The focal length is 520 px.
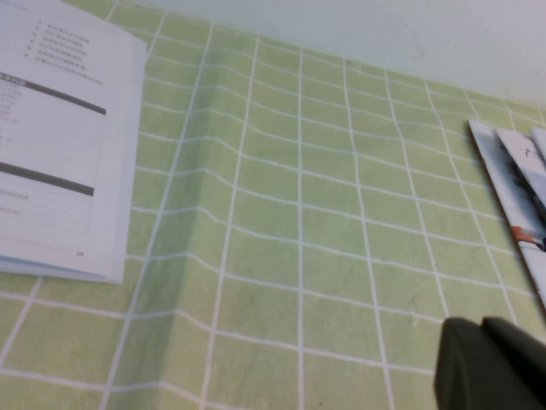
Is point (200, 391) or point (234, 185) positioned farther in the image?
point (234, 185)

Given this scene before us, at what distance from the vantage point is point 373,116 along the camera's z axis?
50.3 cm

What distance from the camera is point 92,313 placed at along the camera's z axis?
0.273 meters

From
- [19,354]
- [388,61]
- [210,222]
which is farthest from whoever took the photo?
[388,61]

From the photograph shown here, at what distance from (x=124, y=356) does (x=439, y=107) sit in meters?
0.430

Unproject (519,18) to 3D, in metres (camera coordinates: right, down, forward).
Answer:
(0.262, -0.209, 0.549)

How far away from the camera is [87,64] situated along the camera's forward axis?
1.389 ft

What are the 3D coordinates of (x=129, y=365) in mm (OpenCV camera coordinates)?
(-71, 74, 259)

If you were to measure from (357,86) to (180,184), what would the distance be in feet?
0.849

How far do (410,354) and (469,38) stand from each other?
1.295ft

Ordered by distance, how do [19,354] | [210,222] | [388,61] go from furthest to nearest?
1. [388,61]
2. [210,222]
3. [19,354]

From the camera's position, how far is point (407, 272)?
364 millimetres

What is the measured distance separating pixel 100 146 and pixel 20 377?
0.174 m

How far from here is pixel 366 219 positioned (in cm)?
39.1

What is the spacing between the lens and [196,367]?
10.56 inches

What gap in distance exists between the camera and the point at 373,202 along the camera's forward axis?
408 mm

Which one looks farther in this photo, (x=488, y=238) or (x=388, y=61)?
(x=388, y=61)

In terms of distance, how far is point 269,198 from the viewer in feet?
1.235

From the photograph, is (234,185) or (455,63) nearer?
(234,185)

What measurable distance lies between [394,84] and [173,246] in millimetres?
351

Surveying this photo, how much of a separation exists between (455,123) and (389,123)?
0.274ft

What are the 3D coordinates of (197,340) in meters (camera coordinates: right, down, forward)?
(-0.040, 0.067, 0.279)

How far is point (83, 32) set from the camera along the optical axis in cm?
43.7
